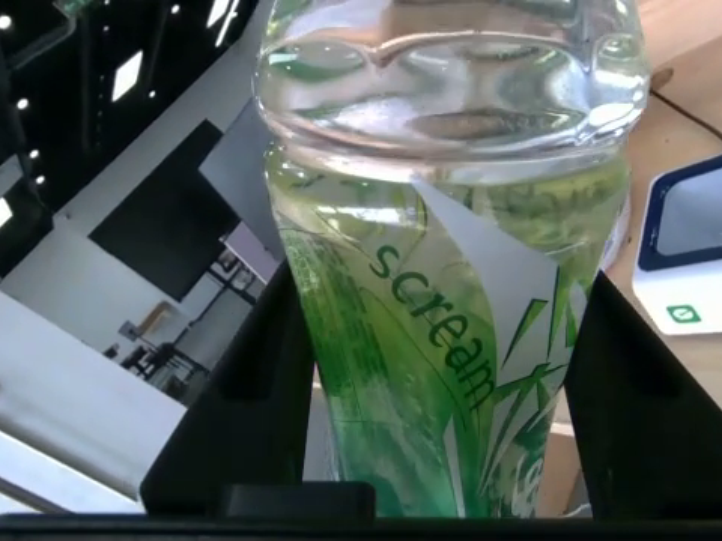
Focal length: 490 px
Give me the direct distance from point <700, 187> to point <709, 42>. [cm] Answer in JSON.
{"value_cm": 36.1}
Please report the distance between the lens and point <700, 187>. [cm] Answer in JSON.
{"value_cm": 33.1}
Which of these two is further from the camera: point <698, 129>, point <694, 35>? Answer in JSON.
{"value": "point <694, 35>"}
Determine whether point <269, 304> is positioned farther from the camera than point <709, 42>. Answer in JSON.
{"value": false}
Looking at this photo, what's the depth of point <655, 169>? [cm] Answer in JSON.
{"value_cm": 49.0}
